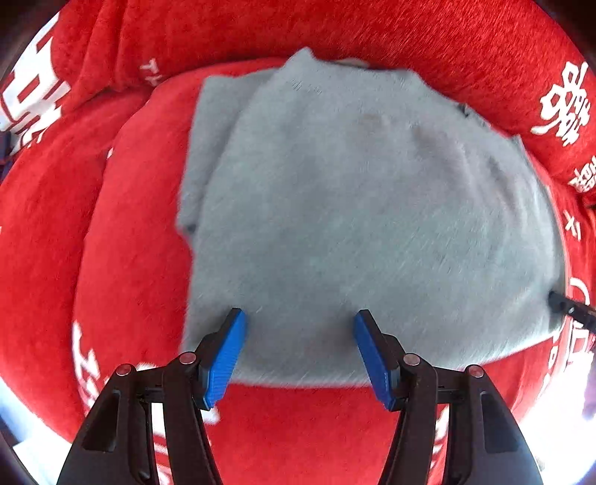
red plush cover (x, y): (123, 261)
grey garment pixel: (365, 223)
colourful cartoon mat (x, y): Not in view
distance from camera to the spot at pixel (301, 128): 15.9 centimeters
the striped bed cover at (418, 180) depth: Striped bed cover not found
